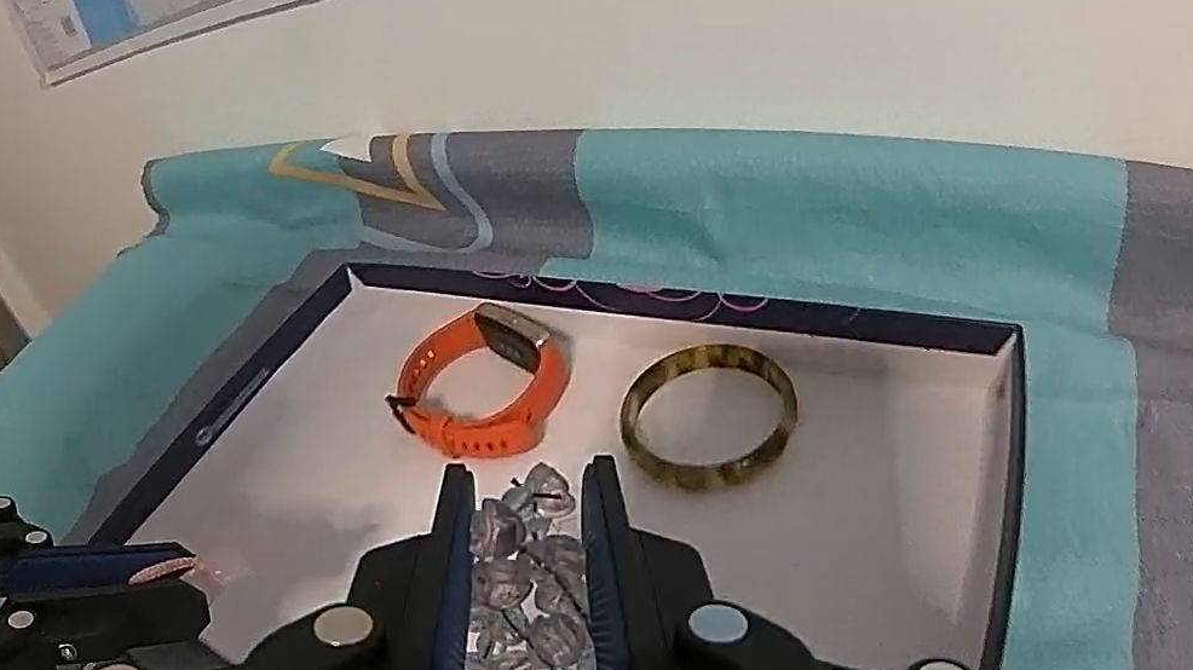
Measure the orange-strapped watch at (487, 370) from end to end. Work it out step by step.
True span ≈ 6.3 cm
Endpoints: (446, 456), (515, 312)
Span in pixels = √((515 - 446)² + (456 - 312)²) = 160 px
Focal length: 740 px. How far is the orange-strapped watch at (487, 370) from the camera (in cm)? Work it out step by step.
Distance = focal length · true span / span in pixels = 740 · 6.3 / 160 = 29.1 cm
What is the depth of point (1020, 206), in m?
0.246
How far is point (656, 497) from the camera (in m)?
0.234
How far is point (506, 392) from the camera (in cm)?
29.4
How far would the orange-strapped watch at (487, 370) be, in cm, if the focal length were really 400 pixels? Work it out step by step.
Distance = focal length · true span / span in pixels = 400 · 6.3 / 160 = 15.8 cm
